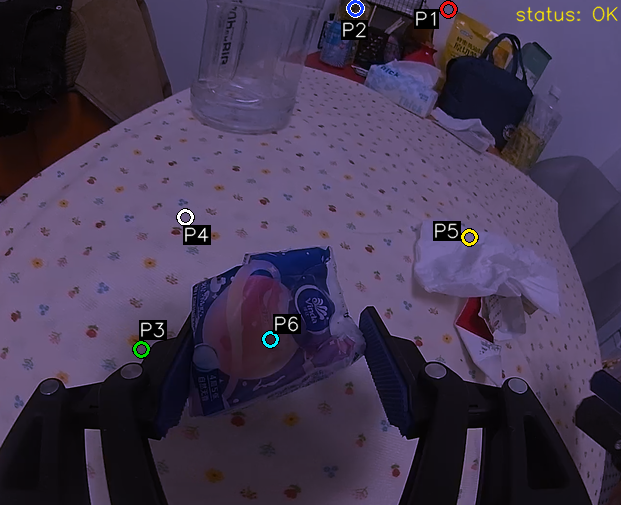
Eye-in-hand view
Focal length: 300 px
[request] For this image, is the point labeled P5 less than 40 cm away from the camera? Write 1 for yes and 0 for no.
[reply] 1
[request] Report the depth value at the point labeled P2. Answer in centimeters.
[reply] about 56 cm
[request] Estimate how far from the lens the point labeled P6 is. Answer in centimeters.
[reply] about 10 cm
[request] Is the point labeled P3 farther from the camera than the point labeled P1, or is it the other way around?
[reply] the point labeled P1
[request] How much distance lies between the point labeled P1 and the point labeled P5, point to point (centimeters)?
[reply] about 89 cm
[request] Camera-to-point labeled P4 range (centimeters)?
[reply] about 19 cm
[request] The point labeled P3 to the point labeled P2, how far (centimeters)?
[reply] about 81 cm
